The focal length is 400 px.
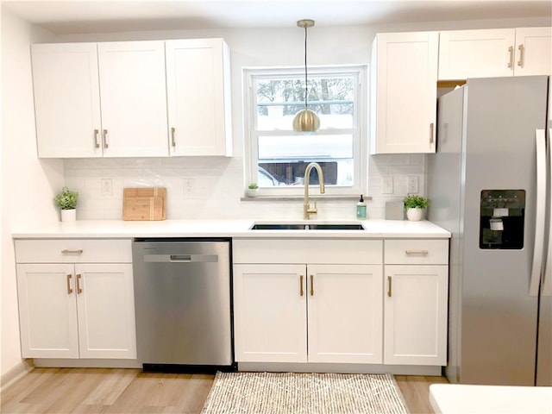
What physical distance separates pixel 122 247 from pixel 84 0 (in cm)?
152

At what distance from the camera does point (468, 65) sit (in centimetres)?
256

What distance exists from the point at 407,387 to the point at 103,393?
5.85 feet

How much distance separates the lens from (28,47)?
2.72m

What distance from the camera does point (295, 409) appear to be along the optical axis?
7.16 feet

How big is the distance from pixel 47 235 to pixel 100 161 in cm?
79

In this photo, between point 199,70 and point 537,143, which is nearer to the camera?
point 537,143

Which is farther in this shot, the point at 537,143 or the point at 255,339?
the point at 255,339

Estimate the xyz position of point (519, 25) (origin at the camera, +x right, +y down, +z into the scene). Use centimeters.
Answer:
(166, -124, 276)

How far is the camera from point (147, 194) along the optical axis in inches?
121

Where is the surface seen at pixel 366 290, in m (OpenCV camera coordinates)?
(0.55, 0.50, 2.43)

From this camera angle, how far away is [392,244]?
2.39 meters

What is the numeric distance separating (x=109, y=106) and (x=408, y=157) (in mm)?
2132

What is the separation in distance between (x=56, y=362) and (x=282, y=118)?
2.32 m

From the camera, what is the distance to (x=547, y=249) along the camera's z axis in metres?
2.05

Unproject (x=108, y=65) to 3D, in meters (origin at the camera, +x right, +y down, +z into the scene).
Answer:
(-1.13, -0.95, 2.73)

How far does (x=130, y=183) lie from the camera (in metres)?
3.12

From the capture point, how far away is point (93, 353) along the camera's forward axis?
258 centimetres

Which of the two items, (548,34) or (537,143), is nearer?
(537,143)

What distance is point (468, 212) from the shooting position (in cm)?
214

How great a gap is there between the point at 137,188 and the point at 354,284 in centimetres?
177
